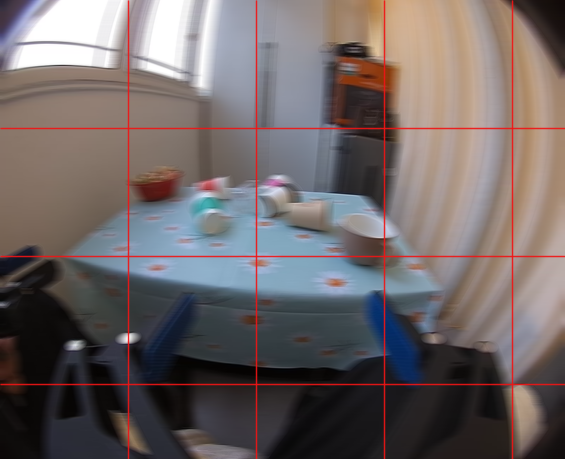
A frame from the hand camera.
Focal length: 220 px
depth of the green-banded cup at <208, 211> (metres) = 0.436
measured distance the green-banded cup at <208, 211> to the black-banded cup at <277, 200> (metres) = 0.176
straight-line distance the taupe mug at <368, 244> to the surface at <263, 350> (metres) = 0.284
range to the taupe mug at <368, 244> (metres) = 0.343
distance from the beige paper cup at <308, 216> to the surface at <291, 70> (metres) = 1.600
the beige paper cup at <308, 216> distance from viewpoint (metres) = 0.471
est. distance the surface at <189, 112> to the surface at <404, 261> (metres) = 1.681
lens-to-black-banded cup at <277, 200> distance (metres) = 0.533
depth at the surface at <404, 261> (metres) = 0.390
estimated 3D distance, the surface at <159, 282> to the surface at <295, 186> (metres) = 1.683
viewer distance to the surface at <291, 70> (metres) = 1.402
